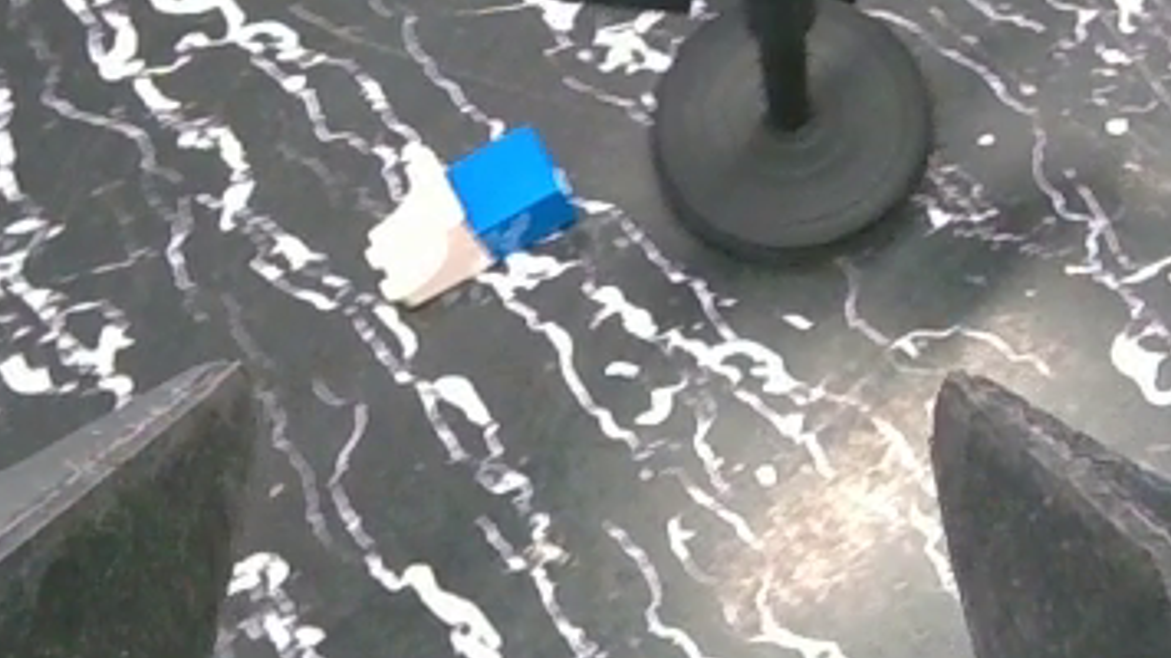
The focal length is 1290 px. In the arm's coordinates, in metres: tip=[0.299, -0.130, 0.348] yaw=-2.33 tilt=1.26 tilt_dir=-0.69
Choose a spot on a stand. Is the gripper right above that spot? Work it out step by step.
Stand: pixel (791, 149)
Where the gripper would land: (777, 645)
Error right in the picture ≈ 0.013 m
Error up in the picture ≈ 0.181 m
Picture right, in the arm's axes = (cos(yaw), sin(yaw)) = (cos(-2.33), sin(-2.33)) = (-0.688, -0.725)
Picture up, in the arm's axes = (-sin(yaw), cos(yaw)) = (0.725, -0.688)
Move = error right · picture right + error up · picture up = 0.013 · (-0.688, -0.725) + 0.181 · (0.725, -0.688) = (0.122, -0.134) m
New position = tip + move = (0.299, -0.130) + (0.122, -0.134) = (0.421, -0.264) m
Length of the move = √(0.122² + (-0.134)²) = 0.181 m
Lined up (within 0.02 m)? 0.181 ≥ 0.02, so no
